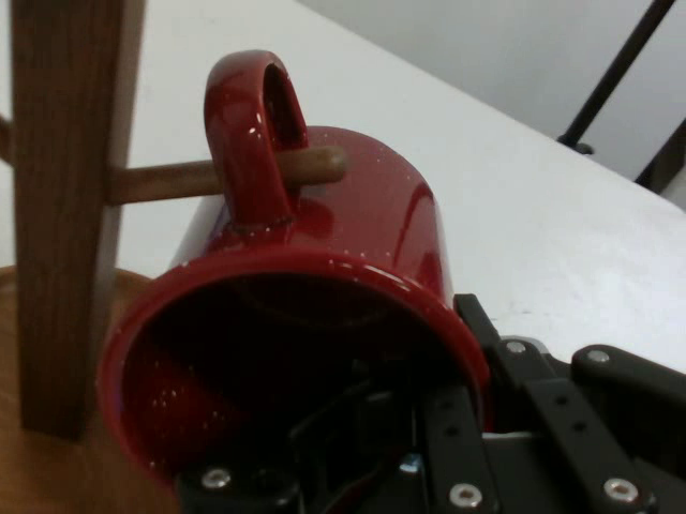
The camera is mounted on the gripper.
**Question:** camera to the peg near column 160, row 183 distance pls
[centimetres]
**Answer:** The peg near column 160, row 183 sits about 17.0 cm away.

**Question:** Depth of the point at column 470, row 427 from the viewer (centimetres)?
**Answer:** About 11.2 cm from the camera.

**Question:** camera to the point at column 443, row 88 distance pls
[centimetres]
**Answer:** It's about 58.3 cm away.

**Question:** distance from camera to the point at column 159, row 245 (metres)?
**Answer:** The depth is 0.351 m.

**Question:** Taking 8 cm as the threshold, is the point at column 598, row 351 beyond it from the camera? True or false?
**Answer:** True.

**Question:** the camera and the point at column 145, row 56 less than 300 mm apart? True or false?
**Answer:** False.

